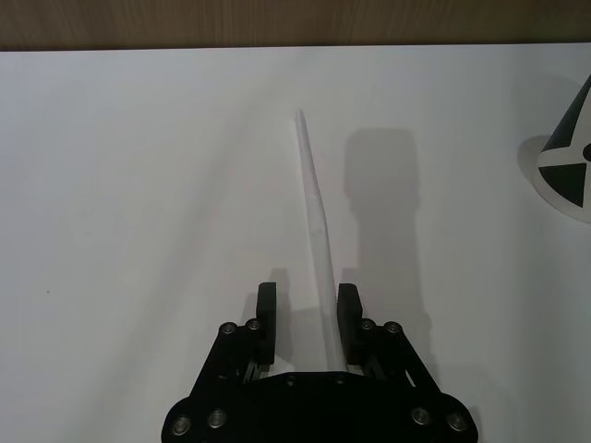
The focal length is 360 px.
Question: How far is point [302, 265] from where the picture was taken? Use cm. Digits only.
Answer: 19.8

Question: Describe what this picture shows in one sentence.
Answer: A black two-fingered gripper reaches over a white surface towards a long, thin white stick-like object, with part of a black and white patterned object at the right edge and a brown wood-grain strip along the top.

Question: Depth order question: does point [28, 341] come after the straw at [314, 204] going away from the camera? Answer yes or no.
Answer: No.

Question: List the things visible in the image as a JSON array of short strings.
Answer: ["black two-fingered gripper", "long thin white stick-like object", "black and white patterned object", "white surface", "brown wood-grain strip"]

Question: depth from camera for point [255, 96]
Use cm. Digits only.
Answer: 29.2

